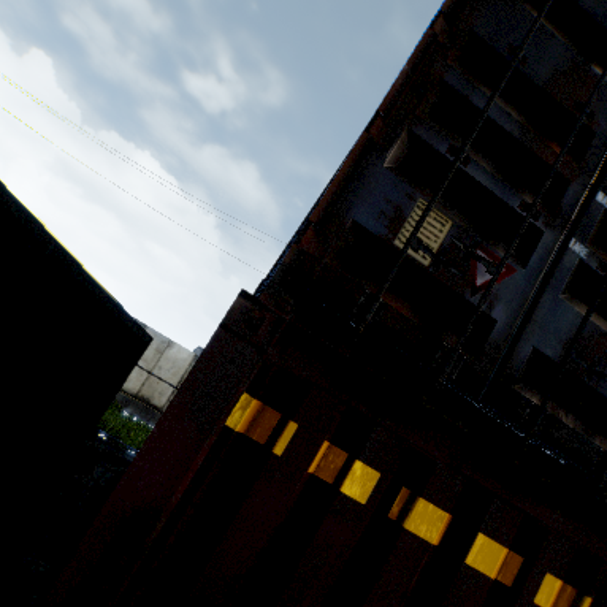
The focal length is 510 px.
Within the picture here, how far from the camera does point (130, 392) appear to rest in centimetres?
2189

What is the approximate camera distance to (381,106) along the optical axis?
2747mm

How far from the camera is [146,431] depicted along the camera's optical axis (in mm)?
17721

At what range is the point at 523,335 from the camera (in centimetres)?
280

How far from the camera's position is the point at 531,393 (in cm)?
277

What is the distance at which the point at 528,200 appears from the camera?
9.62ft

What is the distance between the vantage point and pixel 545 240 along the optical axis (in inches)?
115

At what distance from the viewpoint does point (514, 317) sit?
2.80 metres

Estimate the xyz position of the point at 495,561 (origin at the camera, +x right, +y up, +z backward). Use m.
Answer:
(0.94, -1.27, -2.32)

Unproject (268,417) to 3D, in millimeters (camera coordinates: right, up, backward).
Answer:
(-157, -519, -2231)

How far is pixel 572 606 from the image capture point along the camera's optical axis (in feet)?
7.84
